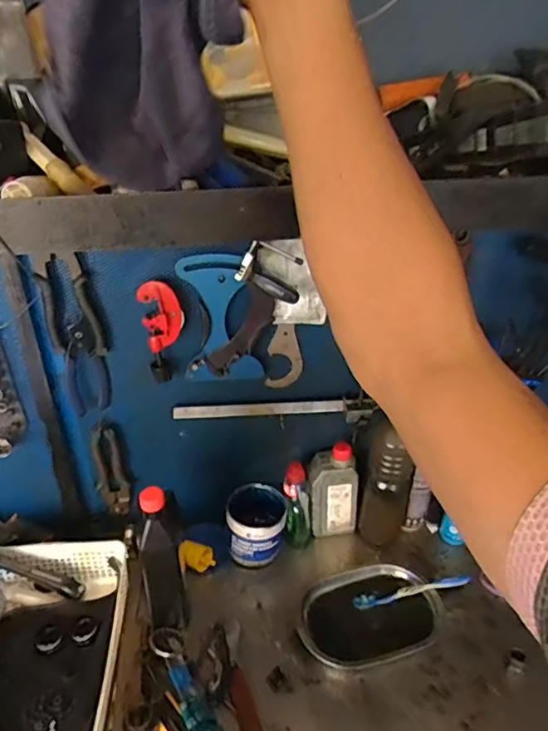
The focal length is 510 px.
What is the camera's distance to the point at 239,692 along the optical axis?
66.2 centimetres

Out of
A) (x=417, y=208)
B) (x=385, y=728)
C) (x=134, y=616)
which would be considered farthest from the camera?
(x=134, y=616)

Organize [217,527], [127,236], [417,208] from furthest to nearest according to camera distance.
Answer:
[217,527] > [127,236] > [417,208]

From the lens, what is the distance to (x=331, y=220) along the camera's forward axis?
318 mm

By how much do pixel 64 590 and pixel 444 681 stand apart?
572 mm

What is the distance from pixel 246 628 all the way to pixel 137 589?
0.185 meters

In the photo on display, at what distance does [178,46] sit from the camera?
349 mm

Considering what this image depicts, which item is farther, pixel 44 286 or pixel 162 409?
pixel 162 409

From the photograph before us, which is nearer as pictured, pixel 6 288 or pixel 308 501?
pixel 6 288

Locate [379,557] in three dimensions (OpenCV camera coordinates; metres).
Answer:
(0.186, 0.340, 0.895)

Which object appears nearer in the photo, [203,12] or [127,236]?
[203,12]

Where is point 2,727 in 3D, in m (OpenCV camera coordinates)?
(-0.333, 0.444, 0.621)

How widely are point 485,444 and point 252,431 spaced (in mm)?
618

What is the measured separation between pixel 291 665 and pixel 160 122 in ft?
2.262

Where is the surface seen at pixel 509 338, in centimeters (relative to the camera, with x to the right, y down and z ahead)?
(40.3, -4.6, 86.7)

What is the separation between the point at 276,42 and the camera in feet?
1.028

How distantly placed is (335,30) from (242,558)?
30.15 inches

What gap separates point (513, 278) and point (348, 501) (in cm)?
44.9

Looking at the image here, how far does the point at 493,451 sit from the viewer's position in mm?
249

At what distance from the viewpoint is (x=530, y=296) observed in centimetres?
75.7

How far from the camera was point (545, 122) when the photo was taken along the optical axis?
579 mm

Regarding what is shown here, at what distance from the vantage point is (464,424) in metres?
0.254

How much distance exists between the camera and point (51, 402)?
2.523ft
